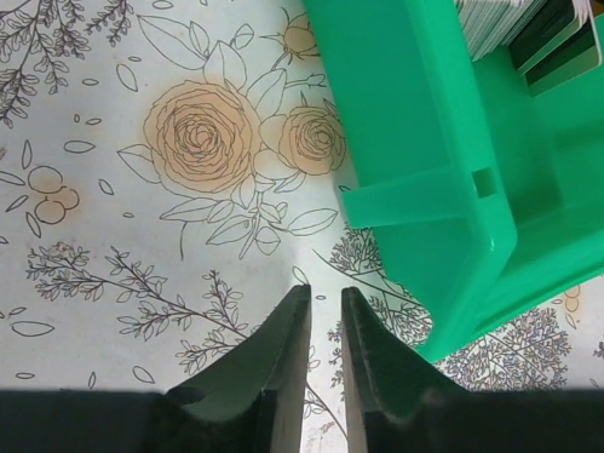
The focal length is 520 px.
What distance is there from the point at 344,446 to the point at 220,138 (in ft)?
0.40

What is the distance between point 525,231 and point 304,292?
11.3 centimetres

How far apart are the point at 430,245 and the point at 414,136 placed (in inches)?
1.28

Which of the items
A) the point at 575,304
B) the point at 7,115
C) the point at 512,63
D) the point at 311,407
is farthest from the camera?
the point at 575,304

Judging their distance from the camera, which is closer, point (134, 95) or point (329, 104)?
point (134, 95)

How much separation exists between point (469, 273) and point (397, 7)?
0.07m

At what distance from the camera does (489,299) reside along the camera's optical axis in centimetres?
16.4

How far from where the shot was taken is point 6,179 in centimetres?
16.1

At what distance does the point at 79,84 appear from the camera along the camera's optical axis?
169 millimetres

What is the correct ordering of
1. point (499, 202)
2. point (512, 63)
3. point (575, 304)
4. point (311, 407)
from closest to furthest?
point (499, 202), point (311, 407), point (512, 63), point (575, 304)

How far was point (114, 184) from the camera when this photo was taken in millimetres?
171

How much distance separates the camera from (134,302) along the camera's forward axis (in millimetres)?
171

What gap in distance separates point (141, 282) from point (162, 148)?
0.147ft

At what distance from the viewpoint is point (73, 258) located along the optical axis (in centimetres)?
16.6

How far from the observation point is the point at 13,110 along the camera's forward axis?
6.42 inches

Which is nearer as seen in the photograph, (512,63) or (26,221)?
(26,221)

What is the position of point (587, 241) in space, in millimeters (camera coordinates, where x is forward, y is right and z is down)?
(180, 103, 5)

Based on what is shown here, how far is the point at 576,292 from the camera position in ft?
0.78

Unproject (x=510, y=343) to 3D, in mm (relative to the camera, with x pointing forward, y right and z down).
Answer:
(222, 91, 51)

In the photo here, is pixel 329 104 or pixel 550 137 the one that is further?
pixel 550 137

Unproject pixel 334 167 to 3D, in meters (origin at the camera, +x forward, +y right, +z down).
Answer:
(0.198, 0.013, -0.022)

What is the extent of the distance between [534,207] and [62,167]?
18.6 centimetres

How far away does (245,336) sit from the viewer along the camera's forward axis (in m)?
0.18
